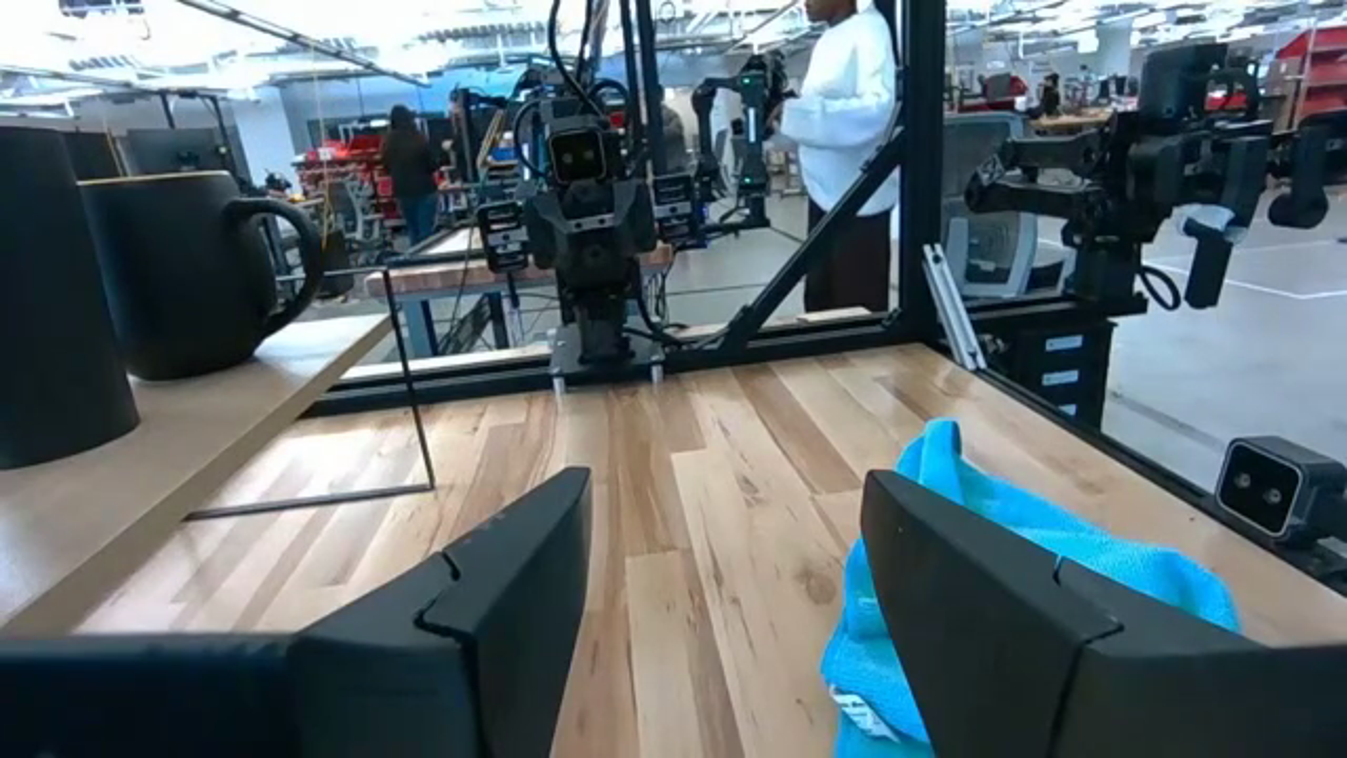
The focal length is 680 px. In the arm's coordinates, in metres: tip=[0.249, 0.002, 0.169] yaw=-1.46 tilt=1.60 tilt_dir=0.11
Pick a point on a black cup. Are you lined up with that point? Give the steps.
Black cup: at (190, 276)
Spot straight below the gripper: below the picture
Gap right in the picture ≈ -0.280 m
Gap up in the picture ≈ 0.270 m
Picture right, in the arm's axes = (cos(yaw), sin(yaw)) = (cos(-1.46), sin(-1.46)) = (0.111, -0.994)
Picture up, in the arm's axes = (-sin(yaw), cos(yaw)) = (0.994, 0.111)
Move = gap right × picture right + gap up × picture up = -0.280 × (0.111, -0.994) + 0.270 × (0.994, 0.111) = (0.237, 0.308) m
New position = tip + move = (0.249, 0.002) + (0.237, 0.308) = (0.486, 0.310) m
Length of the move = √(0.237² + 0.308²) = 0.389 m
Lined up (within 0.02 m)? 0.389 ≥ 0.02, so no
